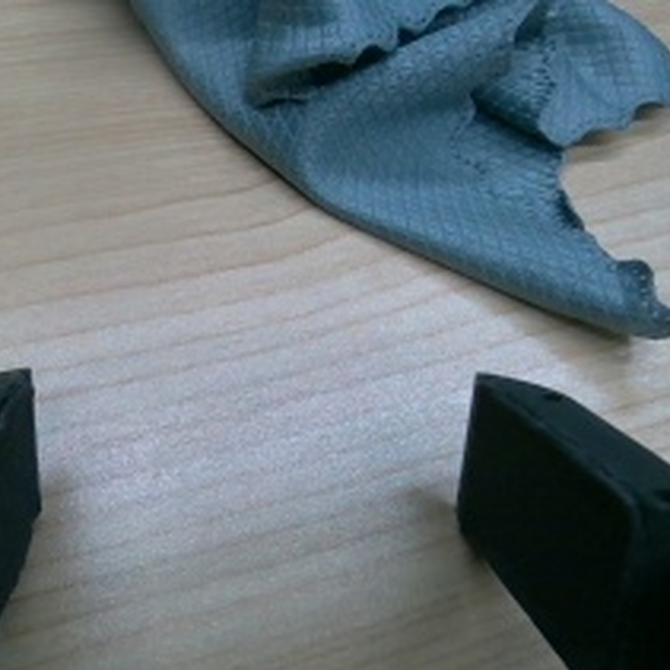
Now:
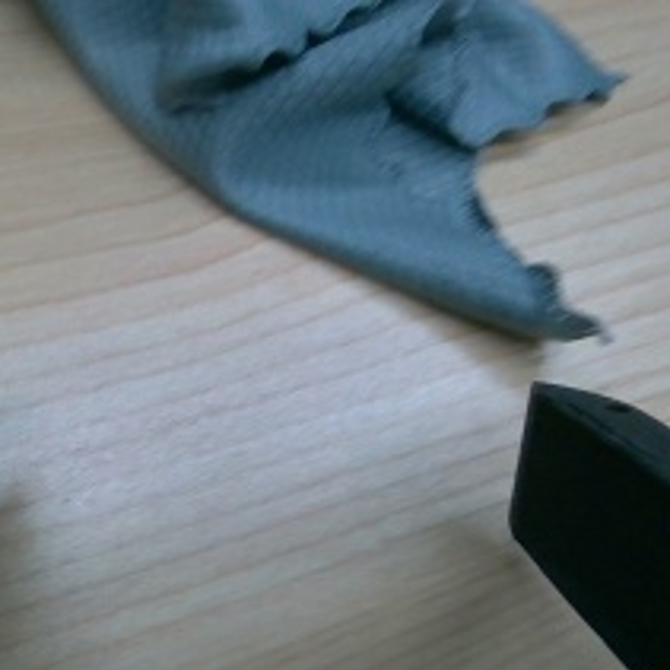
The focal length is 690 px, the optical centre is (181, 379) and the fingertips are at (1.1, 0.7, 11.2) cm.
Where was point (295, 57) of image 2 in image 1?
[389, 53]
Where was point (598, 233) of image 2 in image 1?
out of view
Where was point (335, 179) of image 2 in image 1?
[419, 174]
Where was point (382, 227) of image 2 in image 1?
[467, 222]
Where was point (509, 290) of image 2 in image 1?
[598, 286]
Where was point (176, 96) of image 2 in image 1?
[265, 91]
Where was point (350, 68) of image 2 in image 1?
[442, 65]
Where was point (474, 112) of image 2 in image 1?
[561, 113]
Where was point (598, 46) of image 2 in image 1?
out of view
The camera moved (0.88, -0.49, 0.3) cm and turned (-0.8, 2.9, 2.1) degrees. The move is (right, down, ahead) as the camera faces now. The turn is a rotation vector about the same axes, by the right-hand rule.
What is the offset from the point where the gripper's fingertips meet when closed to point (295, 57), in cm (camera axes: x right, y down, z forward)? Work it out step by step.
In image 1: (389, 53)
Lens distortion: small
With the camera's turn undone = (389, 53) rotated by (0.8, -2.9, -2.1) degrees = (341, 39)
Disparity in x = 341 - 295 = 46 px
Pixels from centre = 341 - 181 = 160 px
Depth = (focal length * move right - pixels from centre * move ahead) / disparity = (690 * 0.88 - 160 * 0.3) / 46 = (607.2 - 48) / 46 = 559.2 / 46 = 12.2 cm
Right of the camera = (x - centre x) * depth / focal length = (295 - 181) * 12.2 / 690 = 2.0 cm
Down from the camera = (y - centre y) * depth / focal length = (57 - 379) * 12.2 / 690 = -5.7 cm
Offset = (right, down, depth) - fingertips = (2.0, -5.7, 12.2) - (1.1, 0.7, 11.2) = (0.9, -6.4, 1.0) cm
If I closed now, would that point be between the fingertips? no
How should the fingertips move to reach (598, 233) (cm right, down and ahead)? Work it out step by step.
In image 1: out of view, so can't triangulate
Depth by eye: about 13.4 cm
Right of the camera = (x - centre x) * depth / focal length = (598 - 181) * 13.4 / 690 = 8.1 cm
Down from the camera = (y - centre y) * depth / focal length = (233 - 379) * 13.4 / 690 = -2.8 cm
Offset = (right, down, depth) - fingertips = (8.1, -2.8, 13.4) - (1.1, 0.7, 11.2) = (7.0, -3.5, 2.2) cm
If I closed now, would that point be between the fingertips? no
